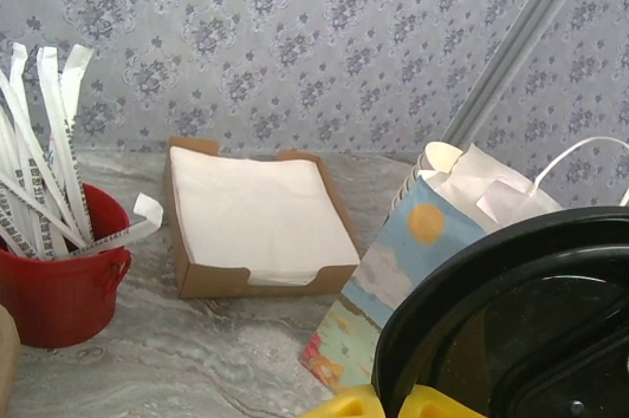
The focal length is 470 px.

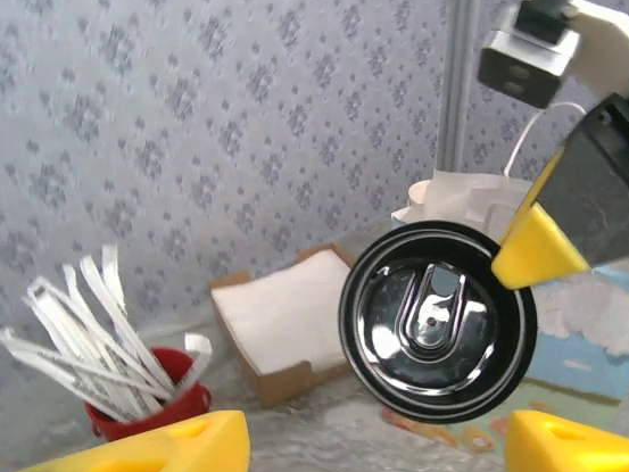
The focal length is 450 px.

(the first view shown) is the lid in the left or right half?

Right.

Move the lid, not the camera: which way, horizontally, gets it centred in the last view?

Left.

